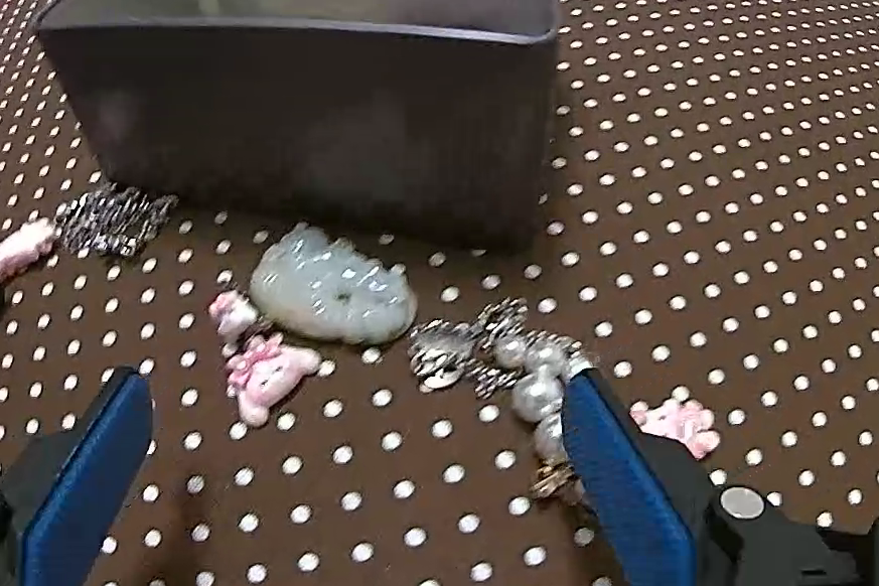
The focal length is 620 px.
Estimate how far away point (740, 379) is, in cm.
13.4
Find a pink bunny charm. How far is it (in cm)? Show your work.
Location: (264, 373)
Endpoints: (244, 350), (288, 395)
Size in the image = sqrt((288 - 244)**2 + (395 - 350)**2) = 63 px
Real size ~ 1.6 cm
Distance = focal length * real size / size in the image = 620 * 1.6 / 63 = 15.7 cm
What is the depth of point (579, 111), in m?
0.208
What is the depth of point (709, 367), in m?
0.138
